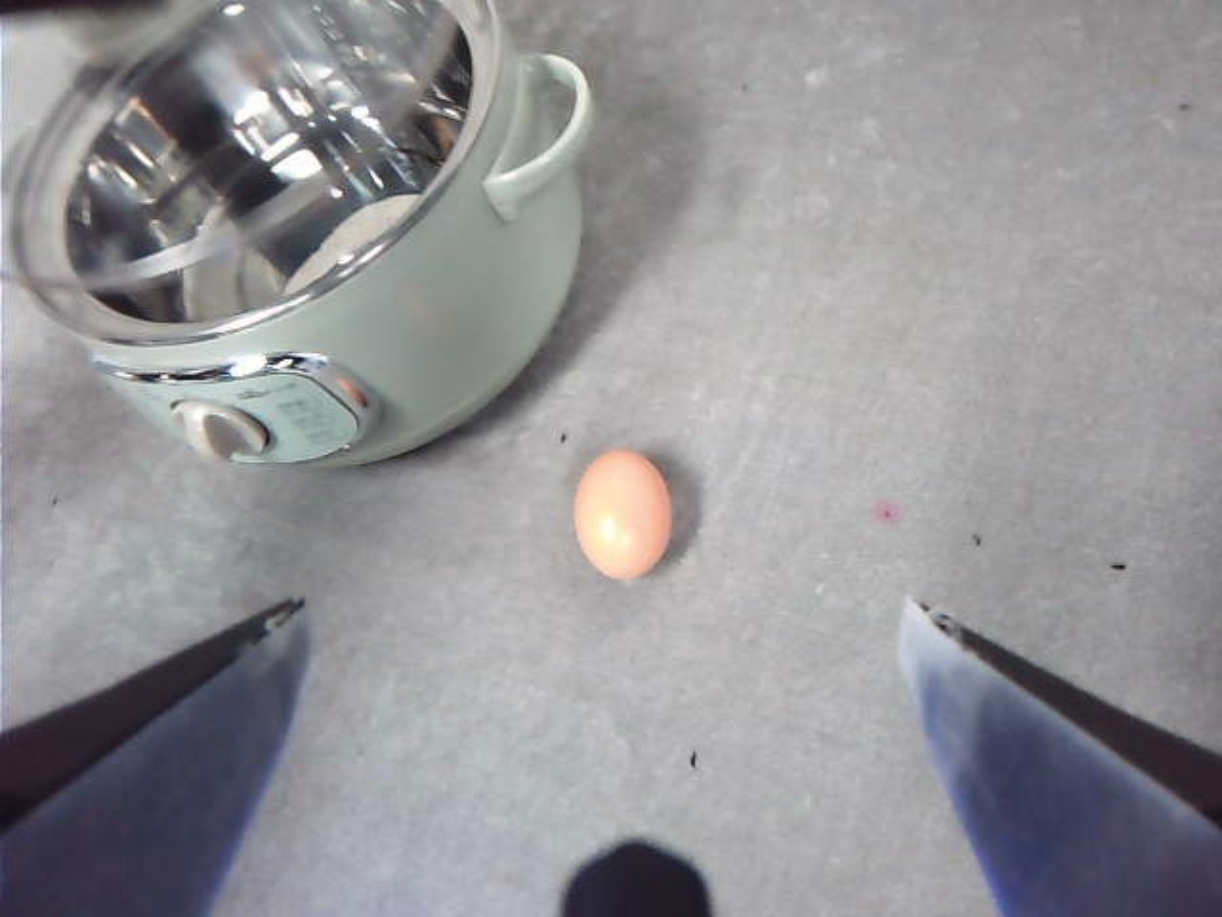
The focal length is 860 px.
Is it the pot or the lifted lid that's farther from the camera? It's the lifted lid.
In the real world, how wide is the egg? I'd say 4.3 centimetres.
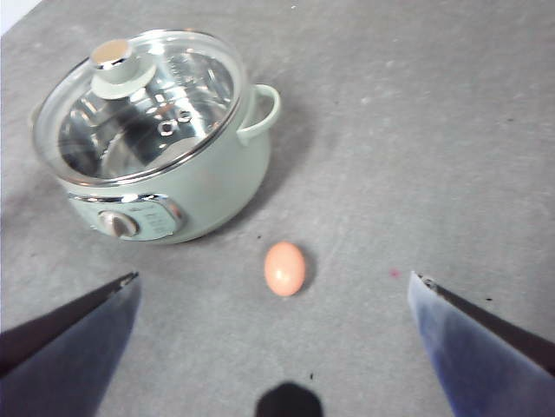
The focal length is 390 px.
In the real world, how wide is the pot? I'd say 24.2 centimetres.
